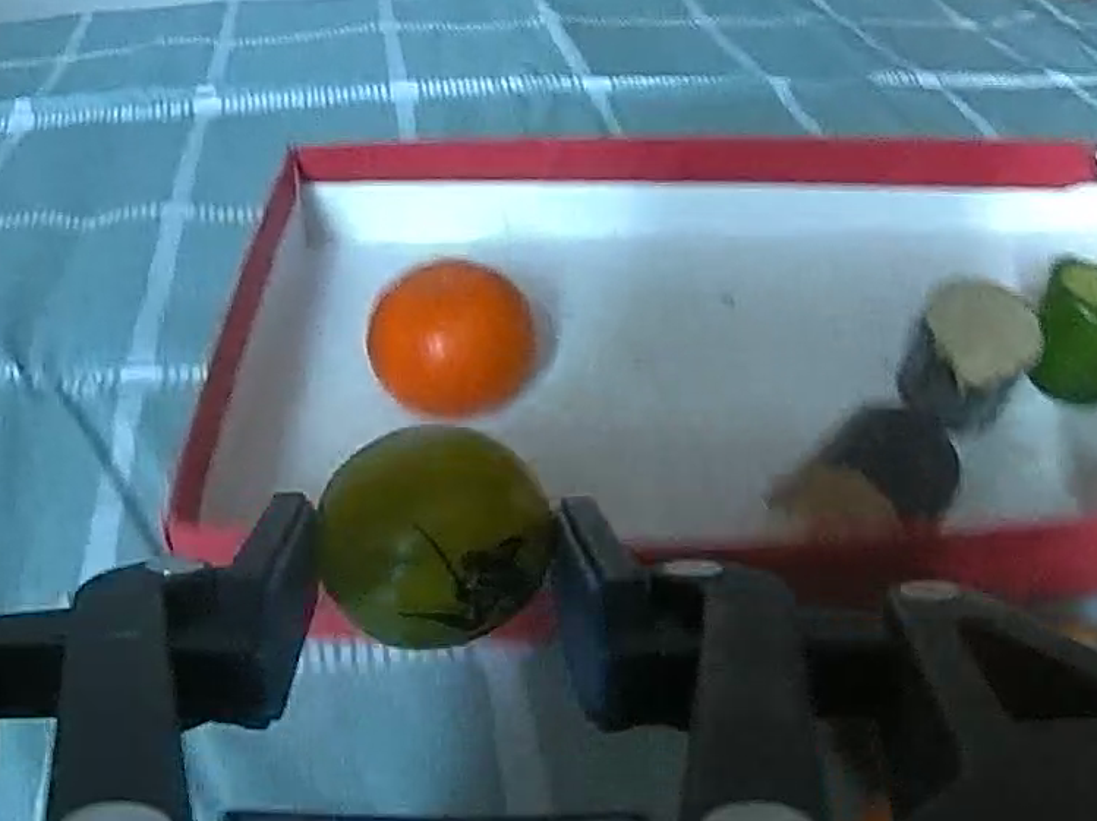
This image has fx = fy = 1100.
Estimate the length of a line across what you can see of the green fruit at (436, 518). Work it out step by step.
Real size ≈ 3.1 cm
Edge pixels: (436, 426), (436, 647)
Size in the image = 647 − 426 = 221 px
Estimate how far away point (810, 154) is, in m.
0.369
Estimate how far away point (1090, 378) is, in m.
0.280
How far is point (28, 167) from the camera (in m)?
0.449
